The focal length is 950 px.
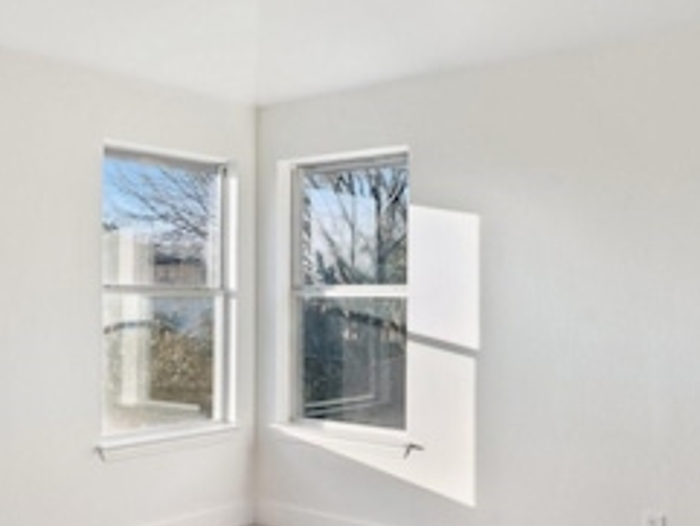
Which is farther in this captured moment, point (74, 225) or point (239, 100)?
point (239, 100)

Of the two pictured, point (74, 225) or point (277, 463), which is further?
point (277, 463)

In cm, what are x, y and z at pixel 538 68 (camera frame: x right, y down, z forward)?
(78, -81, 401)

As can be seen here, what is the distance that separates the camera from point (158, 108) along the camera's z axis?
14.8 feet

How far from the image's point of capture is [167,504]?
453 cm

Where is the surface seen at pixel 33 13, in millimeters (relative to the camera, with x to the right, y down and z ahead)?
(-1248, -978, 3735)

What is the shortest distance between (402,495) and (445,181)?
1458mm

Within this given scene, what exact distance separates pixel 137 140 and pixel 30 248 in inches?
30.1

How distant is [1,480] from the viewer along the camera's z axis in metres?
3.85

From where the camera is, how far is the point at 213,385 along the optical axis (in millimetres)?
4949

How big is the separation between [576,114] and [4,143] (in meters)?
2.34

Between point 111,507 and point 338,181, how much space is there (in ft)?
6.39

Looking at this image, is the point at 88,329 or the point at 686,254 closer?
the point at 686,254

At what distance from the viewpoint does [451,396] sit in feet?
13.9

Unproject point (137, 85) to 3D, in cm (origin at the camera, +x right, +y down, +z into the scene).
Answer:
(-99, -82, 441)

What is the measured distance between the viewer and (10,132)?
12.8ft

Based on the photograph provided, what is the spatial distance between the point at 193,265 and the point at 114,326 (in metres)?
0.57

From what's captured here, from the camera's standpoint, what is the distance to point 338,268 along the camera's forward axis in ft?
15.9

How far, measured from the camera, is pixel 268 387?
495 cm

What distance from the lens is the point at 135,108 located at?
4405 mm

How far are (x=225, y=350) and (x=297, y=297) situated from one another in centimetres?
47
